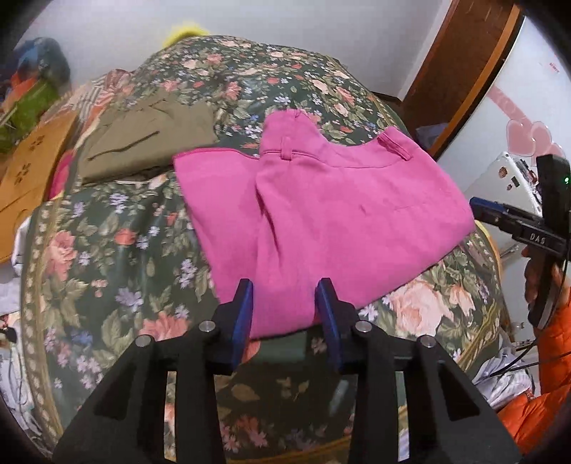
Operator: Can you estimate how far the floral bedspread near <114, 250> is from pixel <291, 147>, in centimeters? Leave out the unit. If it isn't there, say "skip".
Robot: 19
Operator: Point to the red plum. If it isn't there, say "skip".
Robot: skip
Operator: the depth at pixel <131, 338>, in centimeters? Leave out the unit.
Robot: 14
